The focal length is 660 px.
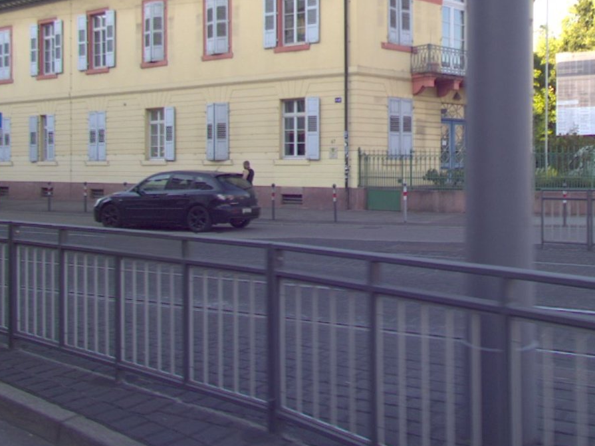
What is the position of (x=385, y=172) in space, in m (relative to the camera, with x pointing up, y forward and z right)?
(1.59, 21.57, 2.91)

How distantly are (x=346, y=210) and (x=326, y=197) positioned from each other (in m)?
0.98

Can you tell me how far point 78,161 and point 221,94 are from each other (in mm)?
8720

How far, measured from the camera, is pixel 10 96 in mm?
33030

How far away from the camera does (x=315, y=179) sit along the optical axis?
2208cm

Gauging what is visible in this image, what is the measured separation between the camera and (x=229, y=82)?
950 inches

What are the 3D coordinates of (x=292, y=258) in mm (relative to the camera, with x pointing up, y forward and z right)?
(-520, 10340, -47)

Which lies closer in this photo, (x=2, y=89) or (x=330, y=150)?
(x=330, y=150)

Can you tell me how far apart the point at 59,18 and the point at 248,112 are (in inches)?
473

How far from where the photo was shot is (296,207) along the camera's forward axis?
22.6m

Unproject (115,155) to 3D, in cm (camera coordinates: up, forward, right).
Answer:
(275, 2845, -732)

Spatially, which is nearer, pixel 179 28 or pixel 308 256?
pixel 308 256

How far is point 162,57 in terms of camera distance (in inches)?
1039

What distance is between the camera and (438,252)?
10437mm

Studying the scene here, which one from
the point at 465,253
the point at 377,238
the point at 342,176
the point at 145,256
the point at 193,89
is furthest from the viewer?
the point at 193,89

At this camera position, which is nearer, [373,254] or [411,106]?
[373,254]

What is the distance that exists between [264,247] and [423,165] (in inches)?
470

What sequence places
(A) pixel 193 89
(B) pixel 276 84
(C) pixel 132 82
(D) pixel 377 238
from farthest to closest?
(C) pixel 132 82
(A) pixel 193 89
(B) pixel 276 84
(D) pixel 377 238

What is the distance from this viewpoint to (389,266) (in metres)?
9.32

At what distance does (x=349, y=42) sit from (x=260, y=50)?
3.78 meters

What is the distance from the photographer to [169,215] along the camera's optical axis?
16101 millimetres

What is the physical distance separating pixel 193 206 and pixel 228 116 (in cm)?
922

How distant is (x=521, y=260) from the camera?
31.2ft
